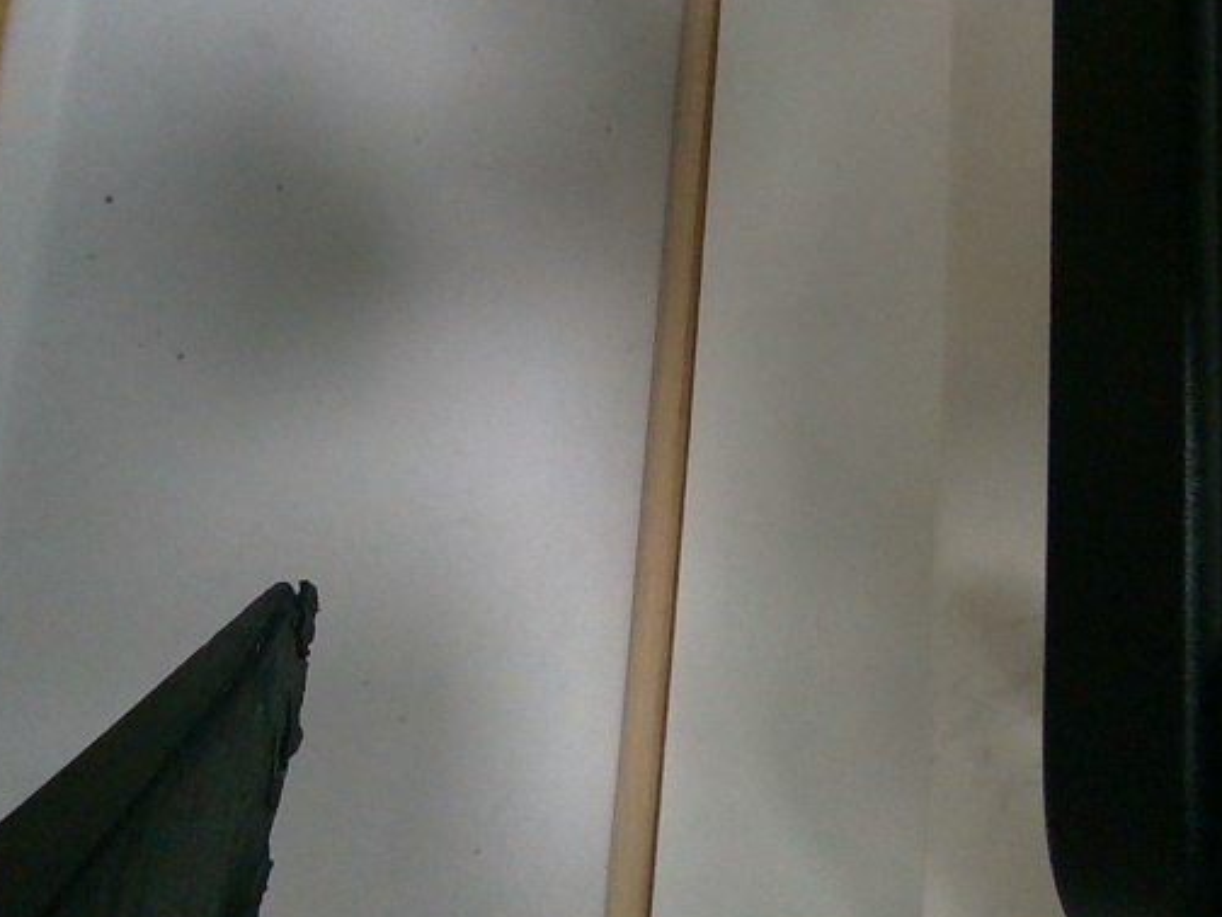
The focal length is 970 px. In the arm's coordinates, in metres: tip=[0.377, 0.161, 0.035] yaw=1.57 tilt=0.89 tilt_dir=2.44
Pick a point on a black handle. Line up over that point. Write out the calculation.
Black handle: pixel (1191, 365)
Where the gripper would land: (220, 524)
Gap right in the picture ≈ 0.020 m
Gap up in the picture ≈ 0.021 m
Picture right, in the arm's axes = (cos(yaw), sin(yaw)) = (cos(1.57), sin(1.57)) = (0.001, 1.000)
Picture up, in the arm's axes = (-sin(yaw), cos(yaw)) = (-1.000, 0.001)
Move = gap right × picture right + gap up × picture up = 0.020 × (0.001, 1.000) + 0.021 × (-1.000, 0.001) = (-0.021, 0.020) m
Target = tip + move = (0.377, 0.161) + (-0.021, 0.020) = (0.356, 0.181) m
Distance to move = √((-0.021)² + 0.020²) = 0.029 m
Already lined up (within 0.02 m)? 0.029 ≥ 0.02, so no
